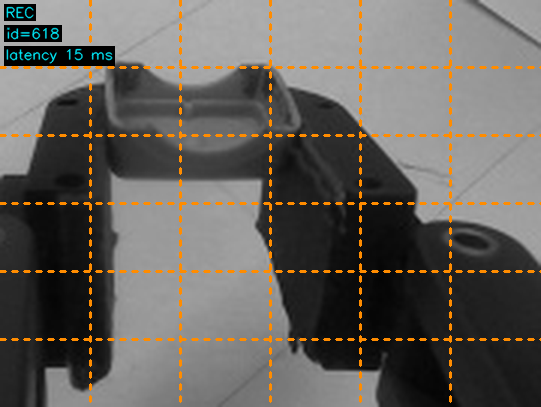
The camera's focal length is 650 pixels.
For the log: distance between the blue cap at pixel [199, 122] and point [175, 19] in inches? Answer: 4.7 inches
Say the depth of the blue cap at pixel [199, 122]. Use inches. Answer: 3.3 inches
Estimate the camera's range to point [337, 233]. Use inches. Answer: 3.1 inches
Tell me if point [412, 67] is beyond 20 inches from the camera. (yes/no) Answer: No
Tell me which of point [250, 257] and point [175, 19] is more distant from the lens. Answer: Point [175, 19]
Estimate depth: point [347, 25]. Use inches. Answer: 7.8 inches
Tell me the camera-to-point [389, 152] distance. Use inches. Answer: 6.9 inches
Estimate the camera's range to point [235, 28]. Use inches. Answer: 7.6 inches
